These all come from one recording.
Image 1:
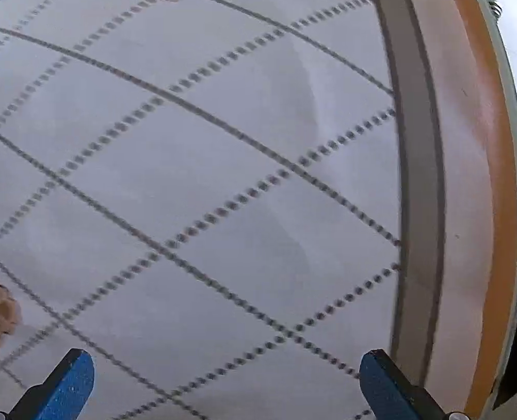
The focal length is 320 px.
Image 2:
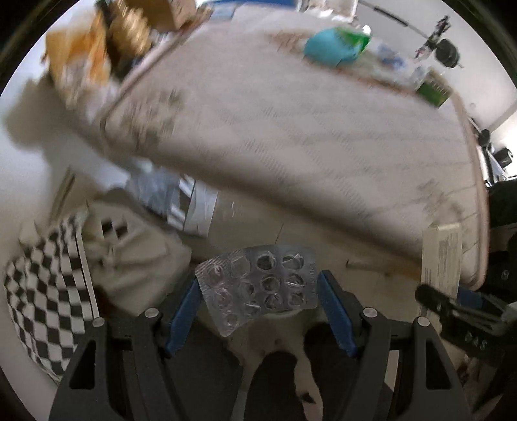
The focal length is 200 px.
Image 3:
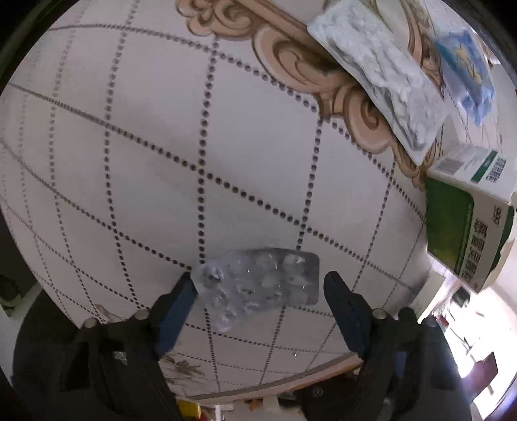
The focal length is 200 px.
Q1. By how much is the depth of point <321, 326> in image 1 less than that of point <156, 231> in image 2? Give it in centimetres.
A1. 33.3 centimeters

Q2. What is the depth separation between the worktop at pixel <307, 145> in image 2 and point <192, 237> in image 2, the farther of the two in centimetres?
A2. 77.4 centimeters

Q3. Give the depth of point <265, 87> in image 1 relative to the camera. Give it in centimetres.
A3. 15.7 centimeters

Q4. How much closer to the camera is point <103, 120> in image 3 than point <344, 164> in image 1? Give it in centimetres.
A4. 7.5 centimeters

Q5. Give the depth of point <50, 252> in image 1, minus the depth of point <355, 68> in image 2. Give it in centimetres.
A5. -12.2 centimeters

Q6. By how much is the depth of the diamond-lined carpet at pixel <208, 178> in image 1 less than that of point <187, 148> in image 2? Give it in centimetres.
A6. 6.2 centimeters

